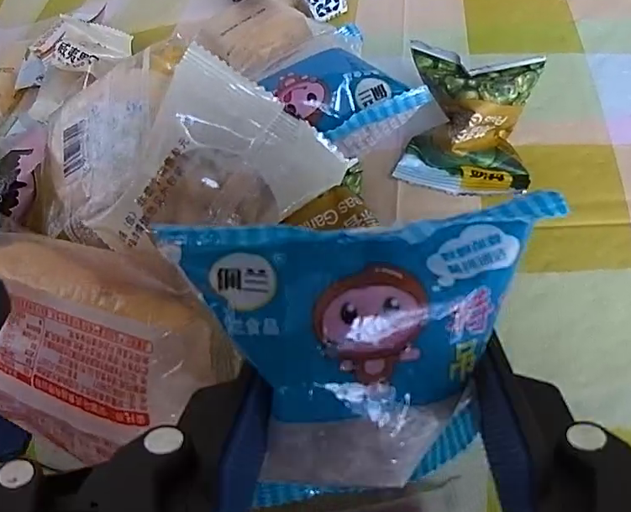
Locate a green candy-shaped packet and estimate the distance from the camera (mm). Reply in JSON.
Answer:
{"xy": [471, 124], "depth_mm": 160}

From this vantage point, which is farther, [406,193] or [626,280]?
[406,193]

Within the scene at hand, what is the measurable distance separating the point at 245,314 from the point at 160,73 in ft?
0.479

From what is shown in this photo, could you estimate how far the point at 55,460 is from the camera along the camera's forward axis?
0.578 ft

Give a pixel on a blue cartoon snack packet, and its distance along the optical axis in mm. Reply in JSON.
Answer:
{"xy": [370, 299], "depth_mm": 91}

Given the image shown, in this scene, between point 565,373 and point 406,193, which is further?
point 406,193

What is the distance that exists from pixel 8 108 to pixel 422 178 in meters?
0.274

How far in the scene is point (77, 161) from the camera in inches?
7.44

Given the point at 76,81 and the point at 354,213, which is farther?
the point at 76,81

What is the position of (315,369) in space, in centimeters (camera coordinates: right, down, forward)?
(0.0, 2.2, 9.7)

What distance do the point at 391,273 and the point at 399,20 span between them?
0.196m

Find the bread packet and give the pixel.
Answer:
(69, 358)

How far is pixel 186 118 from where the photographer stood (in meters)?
0.147

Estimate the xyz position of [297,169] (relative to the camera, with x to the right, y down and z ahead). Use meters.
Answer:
(-0.005, -0.026, 0.153)

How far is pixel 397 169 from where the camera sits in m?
0.195

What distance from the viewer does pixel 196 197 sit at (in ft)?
0.499

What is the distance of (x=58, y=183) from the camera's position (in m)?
0.189

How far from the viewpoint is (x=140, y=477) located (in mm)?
73

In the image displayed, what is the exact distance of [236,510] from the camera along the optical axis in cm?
7.9

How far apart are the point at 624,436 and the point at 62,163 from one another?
8.87 inches
